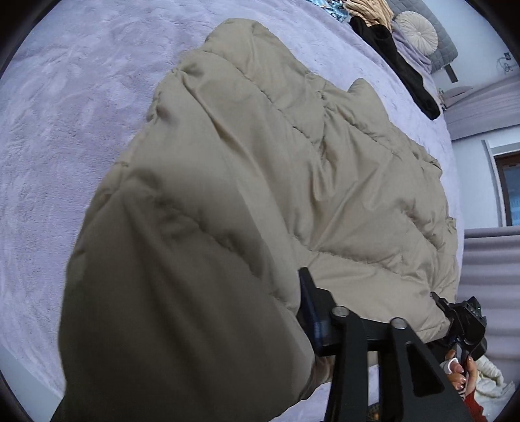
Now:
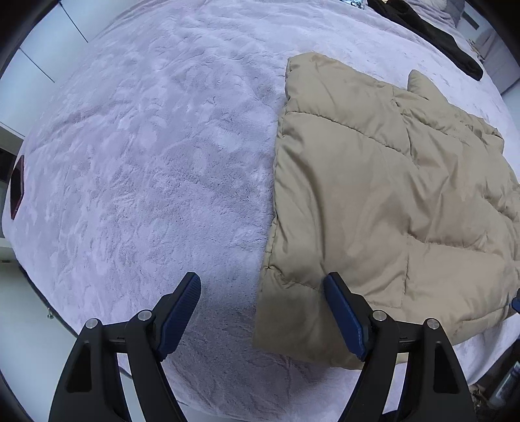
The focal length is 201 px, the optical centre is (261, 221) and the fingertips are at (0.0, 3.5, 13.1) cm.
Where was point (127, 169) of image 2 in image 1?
[28, 115]
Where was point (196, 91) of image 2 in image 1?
[122, 46]
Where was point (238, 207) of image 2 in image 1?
[101, 168]
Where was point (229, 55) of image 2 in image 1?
[173, 18]
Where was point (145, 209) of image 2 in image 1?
[25, 158]
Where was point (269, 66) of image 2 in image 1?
[203, 35]
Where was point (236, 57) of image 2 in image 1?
[177, 21]
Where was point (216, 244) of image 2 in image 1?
[71, 207]
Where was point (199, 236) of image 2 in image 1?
[57, 195]
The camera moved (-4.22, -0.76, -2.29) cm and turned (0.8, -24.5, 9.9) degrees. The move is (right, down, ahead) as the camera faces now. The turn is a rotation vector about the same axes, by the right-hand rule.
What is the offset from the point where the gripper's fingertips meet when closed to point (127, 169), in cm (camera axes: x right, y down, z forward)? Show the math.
Match in image 1: (28, 115)
Lens distortion: too large to triangulate
Estimated depth ~ 15.9 cm
Right of the camera ~ -13.0 cm
Down from the camera ~ -5.0 cm
From the fingertips = (right, down, depth) - fingertips = (-13.0, -5.0, 15.9) - (0.0, 3.5, 13.1) = (-13.0, -8.5, 2.8) cm
Would the fingertips close on that exact spot? no
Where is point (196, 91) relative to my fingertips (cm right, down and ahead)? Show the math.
Match in image 1: (122, 46)
Lens distortion: too large to triangulate
Estimated depth ~ 19.0 cm
Right of the camera ~ -7.6 cm
Down from the camera ~ -15.3 cm
From the fingertips = (right, down, depth) - fingertips = (-7.6, -15.3, 19.0) - (0.0, 3.5, 13.1) = (-7.6, -18.8, 5.9) cm
Would the fingertips close on that exact spot? no
